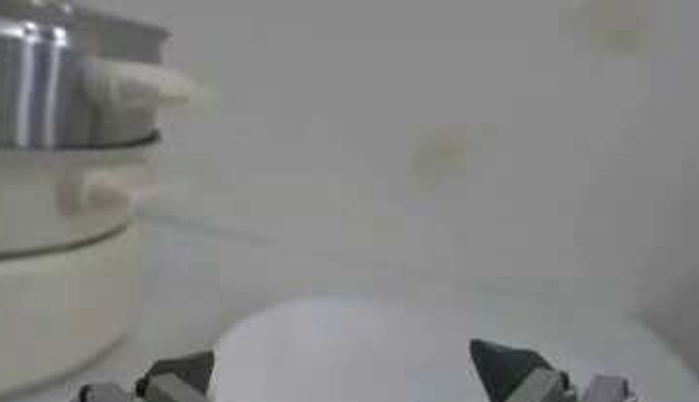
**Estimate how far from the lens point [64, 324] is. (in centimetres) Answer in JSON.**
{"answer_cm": 36.4}

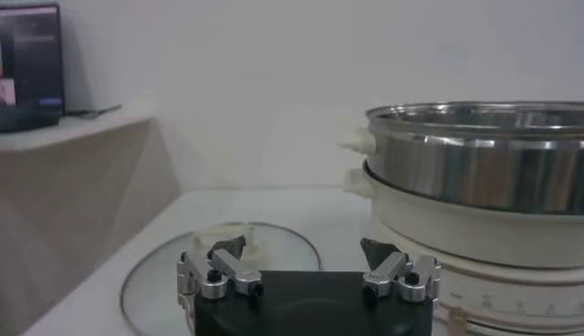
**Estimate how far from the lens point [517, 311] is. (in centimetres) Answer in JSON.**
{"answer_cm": 28.9}

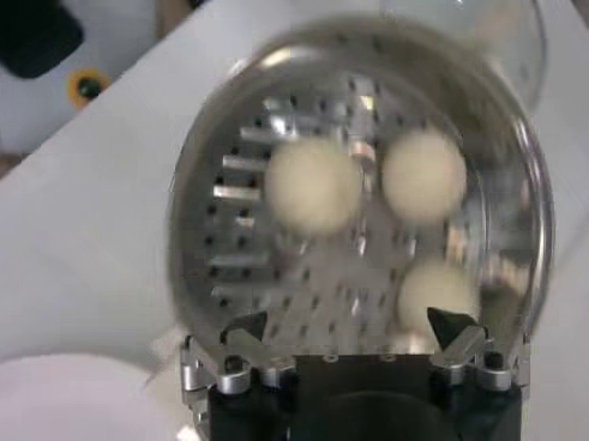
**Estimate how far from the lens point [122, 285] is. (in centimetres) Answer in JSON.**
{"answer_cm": 42.2}

